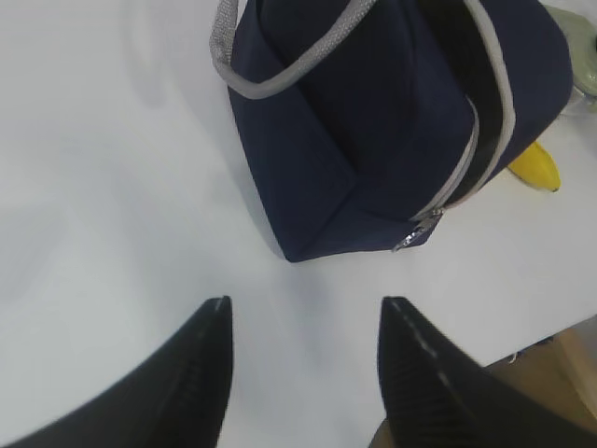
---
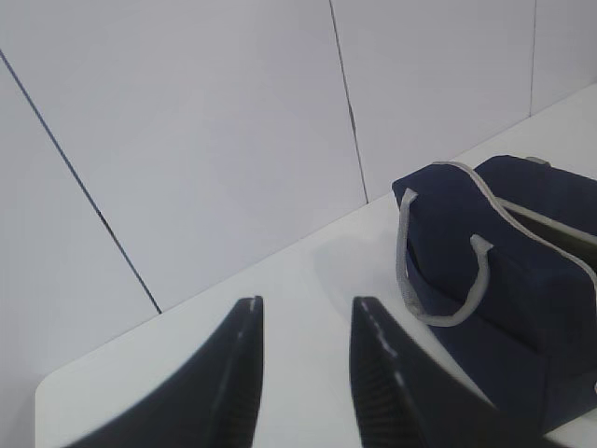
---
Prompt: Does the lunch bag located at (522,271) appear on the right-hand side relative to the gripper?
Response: yes

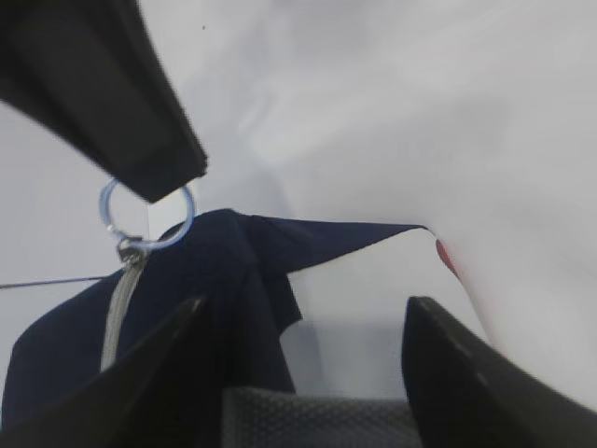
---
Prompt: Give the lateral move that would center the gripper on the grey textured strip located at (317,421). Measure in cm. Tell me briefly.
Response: Roughly 0.2 centimetres right.

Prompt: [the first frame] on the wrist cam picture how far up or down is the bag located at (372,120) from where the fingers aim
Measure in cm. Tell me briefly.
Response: Offset is 2.4 centimetres up.

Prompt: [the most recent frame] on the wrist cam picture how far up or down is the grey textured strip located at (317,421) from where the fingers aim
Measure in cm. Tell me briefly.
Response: Target offset 1.4 centimetres down.

